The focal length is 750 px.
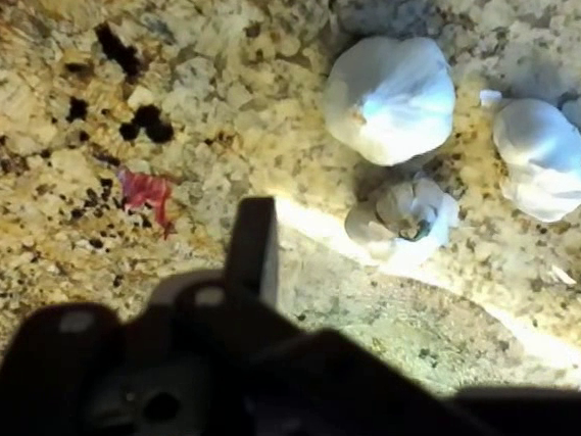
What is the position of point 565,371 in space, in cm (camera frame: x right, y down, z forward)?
(16.2, 9.0, 43.9)

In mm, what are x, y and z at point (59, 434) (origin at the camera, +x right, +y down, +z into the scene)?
(-26, 25, 90)

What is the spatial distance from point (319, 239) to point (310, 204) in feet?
0.07

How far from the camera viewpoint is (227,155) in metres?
0.40

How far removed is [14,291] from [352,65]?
0.26 metres

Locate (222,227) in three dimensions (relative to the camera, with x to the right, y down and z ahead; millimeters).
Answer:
(-37, 5, 420)

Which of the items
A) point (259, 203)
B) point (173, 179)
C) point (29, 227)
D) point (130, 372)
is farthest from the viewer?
point (29, 227)

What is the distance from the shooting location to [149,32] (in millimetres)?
365

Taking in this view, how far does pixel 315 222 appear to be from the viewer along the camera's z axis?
410 mm

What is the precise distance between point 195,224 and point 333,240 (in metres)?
0.08

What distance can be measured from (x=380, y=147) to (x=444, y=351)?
0.531 feet

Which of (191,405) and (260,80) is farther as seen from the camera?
(260,80)

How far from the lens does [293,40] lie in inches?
14.02

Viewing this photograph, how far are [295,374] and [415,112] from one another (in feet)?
0.82

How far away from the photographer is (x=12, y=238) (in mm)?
446

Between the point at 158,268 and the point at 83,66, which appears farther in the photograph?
the point at 158,268

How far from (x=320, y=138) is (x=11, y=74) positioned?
0.526 ft

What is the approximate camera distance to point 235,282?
4.87 inches

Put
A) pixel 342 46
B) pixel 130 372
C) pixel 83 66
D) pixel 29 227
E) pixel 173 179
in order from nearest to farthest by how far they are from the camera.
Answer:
pixel 130 372, pixel 342 46, pixel 83 66, pixel 173 179, pixel 29 227

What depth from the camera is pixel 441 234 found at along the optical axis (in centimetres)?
36.4

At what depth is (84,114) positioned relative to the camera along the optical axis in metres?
0.40

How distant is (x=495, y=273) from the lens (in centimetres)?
40.9

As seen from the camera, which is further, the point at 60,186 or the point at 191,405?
the point at 60,186
